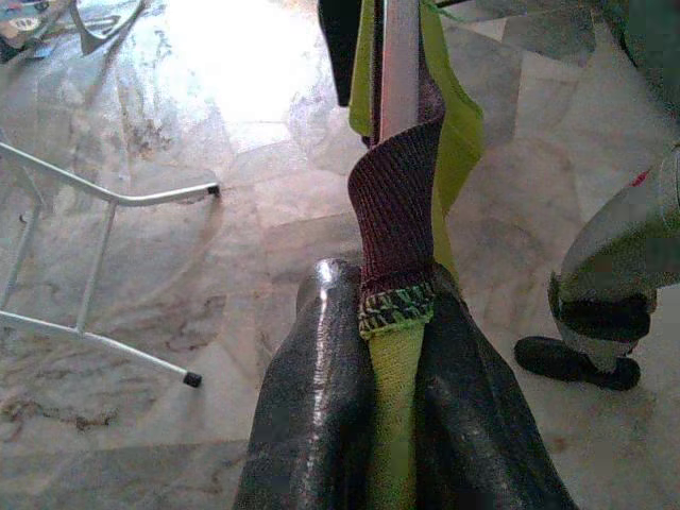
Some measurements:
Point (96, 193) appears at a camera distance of 94 centimetres.
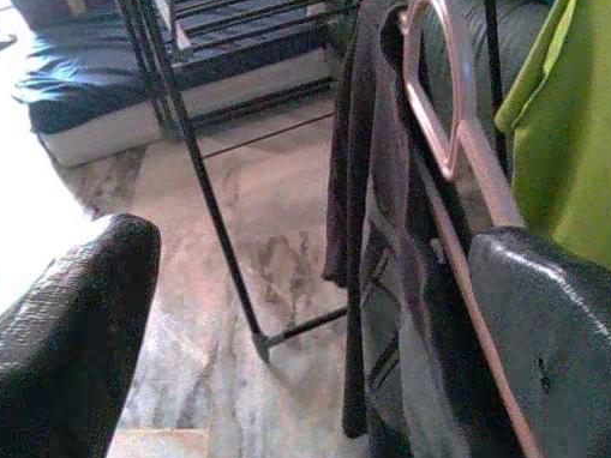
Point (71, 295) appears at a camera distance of 7 centimetres.
